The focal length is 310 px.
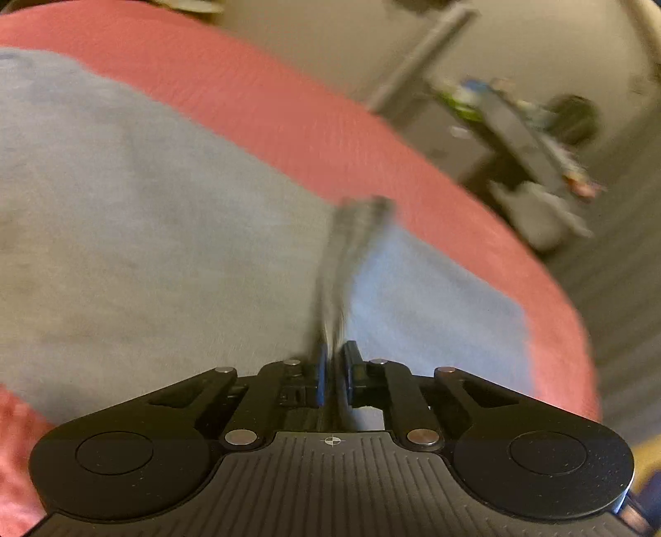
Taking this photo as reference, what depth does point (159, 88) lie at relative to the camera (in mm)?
237

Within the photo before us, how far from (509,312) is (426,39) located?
158.5 centimetres

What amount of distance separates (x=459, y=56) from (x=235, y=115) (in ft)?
5.95

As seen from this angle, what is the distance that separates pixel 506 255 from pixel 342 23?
1.72m

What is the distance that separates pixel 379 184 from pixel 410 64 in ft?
4.77

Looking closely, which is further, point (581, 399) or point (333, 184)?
point (581, 399)

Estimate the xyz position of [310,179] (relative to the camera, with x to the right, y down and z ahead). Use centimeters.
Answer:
(-2.0, -9.0, 29.1)

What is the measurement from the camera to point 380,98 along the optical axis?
1.54m

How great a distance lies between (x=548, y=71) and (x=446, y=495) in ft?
7.50

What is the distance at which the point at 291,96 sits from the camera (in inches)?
14.69

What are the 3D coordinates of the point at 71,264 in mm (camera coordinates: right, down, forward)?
(-127, -4, 112)

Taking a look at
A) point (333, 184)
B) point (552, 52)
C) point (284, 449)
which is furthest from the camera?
point (552, 52)

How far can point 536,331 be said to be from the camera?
0.48 metres

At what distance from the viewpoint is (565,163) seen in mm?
1429

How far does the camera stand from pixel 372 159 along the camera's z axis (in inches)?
15.88

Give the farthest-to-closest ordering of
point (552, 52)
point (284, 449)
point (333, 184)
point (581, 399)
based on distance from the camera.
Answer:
point (552, 52) → point (581, 399) → point (333, 184) → point (284, 449)

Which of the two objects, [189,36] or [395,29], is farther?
[395,29]

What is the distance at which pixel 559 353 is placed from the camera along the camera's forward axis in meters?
0.52

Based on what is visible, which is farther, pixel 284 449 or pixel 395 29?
pixel 395 29

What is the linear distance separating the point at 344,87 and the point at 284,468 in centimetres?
208.7

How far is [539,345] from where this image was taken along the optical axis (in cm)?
45.6

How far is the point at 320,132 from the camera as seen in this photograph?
0.36 metres

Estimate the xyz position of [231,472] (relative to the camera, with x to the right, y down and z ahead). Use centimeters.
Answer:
(-2.0, 4.0, 5.0)
